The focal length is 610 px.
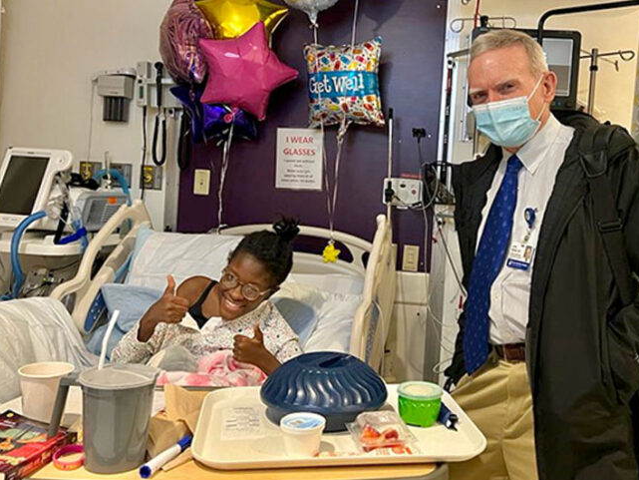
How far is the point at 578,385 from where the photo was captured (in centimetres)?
137

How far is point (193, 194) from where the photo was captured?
119 inches

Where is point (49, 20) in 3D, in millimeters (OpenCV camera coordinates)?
(-1367, -1110, 3089)

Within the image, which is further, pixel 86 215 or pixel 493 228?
pixel 86 215

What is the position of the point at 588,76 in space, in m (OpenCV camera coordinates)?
(1.14, -0.69, 2.57)

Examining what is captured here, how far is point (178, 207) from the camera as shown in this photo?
3051mm

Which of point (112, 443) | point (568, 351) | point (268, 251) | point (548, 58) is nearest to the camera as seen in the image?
point (112, 443)

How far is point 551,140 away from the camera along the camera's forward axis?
1598mm

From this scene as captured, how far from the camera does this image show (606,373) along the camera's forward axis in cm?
135

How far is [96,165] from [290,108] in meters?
1.06

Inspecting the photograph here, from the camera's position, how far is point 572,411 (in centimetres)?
138

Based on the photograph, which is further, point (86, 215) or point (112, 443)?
point (86, 215)

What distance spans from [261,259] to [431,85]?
4.55 ft

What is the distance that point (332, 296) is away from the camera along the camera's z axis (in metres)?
2.35

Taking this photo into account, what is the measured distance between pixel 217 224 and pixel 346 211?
64cm

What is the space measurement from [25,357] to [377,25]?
200cm

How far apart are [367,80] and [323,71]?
19 cm

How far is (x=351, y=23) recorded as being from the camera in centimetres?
280

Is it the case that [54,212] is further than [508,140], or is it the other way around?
[54,212]

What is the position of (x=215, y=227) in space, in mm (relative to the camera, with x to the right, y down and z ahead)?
(-511, -64, 3004)

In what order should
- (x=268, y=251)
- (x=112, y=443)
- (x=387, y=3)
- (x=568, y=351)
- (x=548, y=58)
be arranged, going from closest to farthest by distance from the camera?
(x=112, y=443)
(x=568, y=351)
(x=268, y=251)
(x=548, y=58)
(x=387, y=3)

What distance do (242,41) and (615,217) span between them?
1700 mm

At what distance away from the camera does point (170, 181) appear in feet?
10.0
